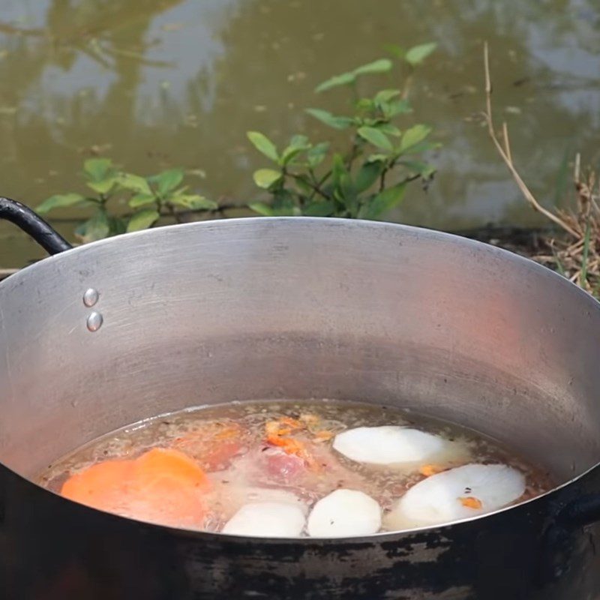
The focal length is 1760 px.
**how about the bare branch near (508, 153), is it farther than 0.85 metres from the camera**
Yep

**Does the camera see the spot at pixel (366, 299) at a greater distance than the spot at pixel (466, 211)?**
Nope

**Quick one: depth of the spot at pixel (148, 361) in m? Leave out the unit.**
1.4

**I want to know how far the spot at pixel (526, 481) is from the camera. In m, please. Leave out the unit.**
1.3

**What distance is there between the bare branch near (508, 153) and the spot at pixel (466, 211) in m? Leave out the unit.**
0.4

